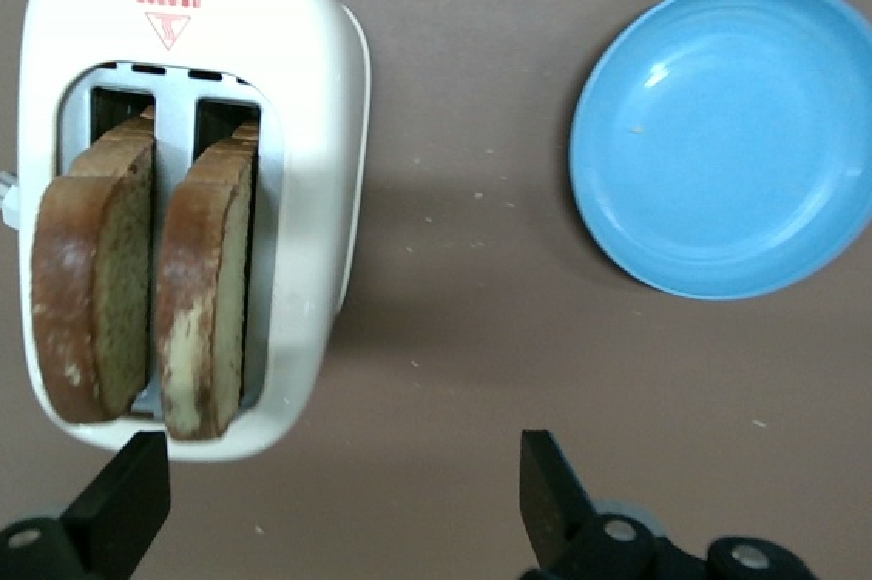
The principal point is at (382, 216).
I'm trying to figure out where the slice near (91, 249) is compared to the tips of the gripper fingers. Can you give me x, y, z in cm? The axes follow the camera: x right, y down, z forward.
(-8.2, -5.2, 2.3)
